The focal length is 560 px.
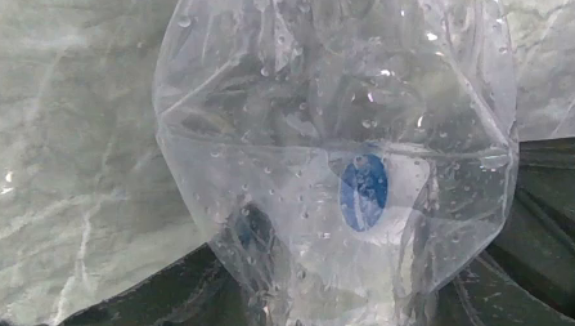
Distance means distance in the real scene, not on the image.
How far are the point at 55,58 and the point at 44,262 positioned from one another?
0.05 metres

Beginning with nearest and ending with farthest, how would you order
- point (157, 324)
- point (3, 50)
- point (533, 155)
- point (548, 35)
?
point (157, 324), point (3, 50), point (533, 155), point (548, 35)

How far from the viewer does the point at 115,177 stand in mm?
146

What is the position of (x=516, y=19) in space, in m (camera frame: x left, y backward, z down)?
(-0.077, -0.177, -0.048)

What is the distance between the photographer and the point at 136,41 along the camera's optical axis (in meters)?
0.13

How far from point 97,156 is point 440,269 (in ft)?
0.29

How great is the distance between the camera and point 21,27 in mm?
121

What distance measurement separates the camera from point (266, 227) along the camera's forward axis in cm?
8.6

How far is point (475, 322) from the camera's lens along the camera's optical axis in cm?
7.3

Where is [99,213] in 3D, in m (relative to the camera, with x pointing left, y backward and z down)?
(0.047, -0.150, 0.013)

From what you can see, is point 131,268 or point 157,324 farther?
point 131,268

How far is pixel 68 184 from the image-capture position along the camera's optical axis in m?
0.14

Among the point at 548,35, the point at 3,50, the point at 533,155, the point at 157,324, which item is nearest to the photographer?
the point at 157,324

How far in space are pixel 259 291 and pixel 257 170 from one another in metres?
0.02

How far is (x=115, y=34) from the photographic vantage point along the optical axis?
0.424 ft

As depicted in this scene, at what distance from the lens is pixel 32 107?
0.427 feet

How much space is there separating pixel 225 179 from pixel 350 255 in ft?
0.07

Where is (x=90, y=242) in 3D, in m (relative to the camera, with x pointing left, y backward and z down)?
(0.050, -0.153, 0.021)

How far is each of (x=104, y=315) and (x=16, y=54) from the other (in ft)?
0.23

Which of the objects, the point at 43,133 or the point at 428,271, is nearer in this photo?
the point at 428,271

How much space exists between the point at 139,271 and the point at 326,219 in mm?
95

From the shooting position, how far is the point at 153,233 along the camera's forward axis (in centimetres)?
15.9

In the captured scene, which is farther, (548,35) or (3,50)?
(548,35)
